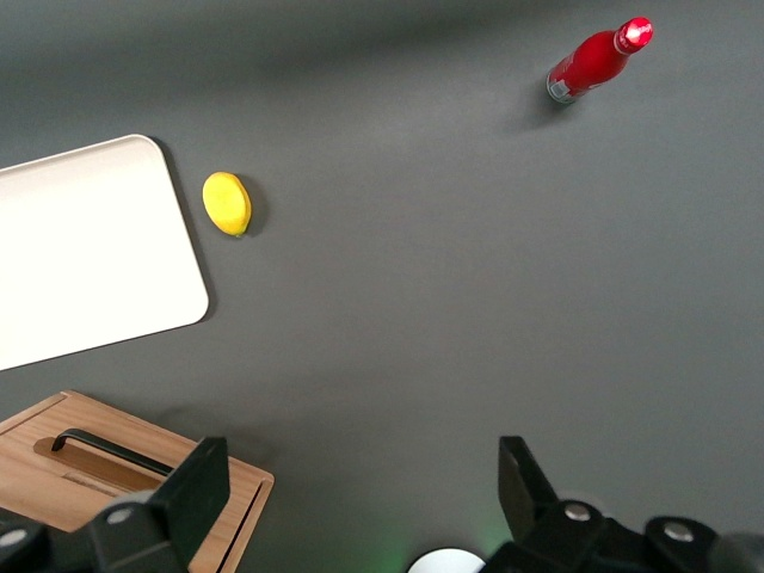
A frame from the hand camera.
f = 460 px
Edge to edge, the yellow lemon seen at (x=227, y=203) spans 6cm.
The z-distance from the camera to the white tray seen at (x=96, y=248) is 64cm.
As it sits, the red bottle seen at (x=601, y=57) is 19cm tall.
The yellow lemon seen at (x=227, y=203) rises 4cm from the table.
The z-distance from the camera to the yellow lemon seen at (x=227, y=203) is 59cm.
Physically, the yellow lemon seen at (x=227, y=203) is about 8cm in length.
